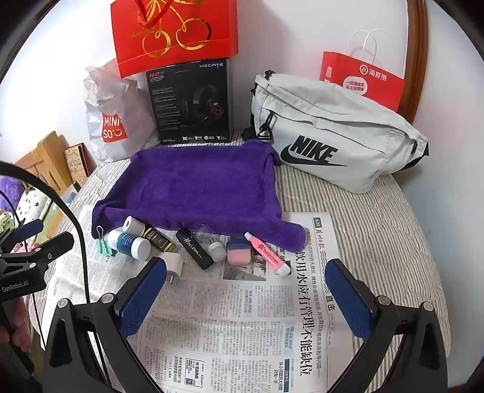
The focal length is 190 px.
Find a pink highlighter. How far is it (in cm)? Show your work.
Pixel: (261, 247)
Endpoints: (244, 233), (288, 274)
Span in pixels = sqrt((288 - 244)^2 + (274 - 233)^2) = 60 px
Real span: about 8.9 cm
Depth = focal length * real span / span in pixels = 190 * 8.9 / 60 = 28.2 cm
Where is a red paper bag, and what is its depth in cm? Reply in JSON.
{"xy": [357, 75], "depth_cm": 30.5}
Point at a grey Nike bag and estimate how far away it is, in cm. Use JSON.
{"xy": [328, 131], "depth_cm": 31.5}
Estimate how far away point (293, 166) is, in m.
0.402
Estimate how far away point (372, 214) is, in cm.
31.9
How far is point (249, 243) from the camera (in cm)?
26.9
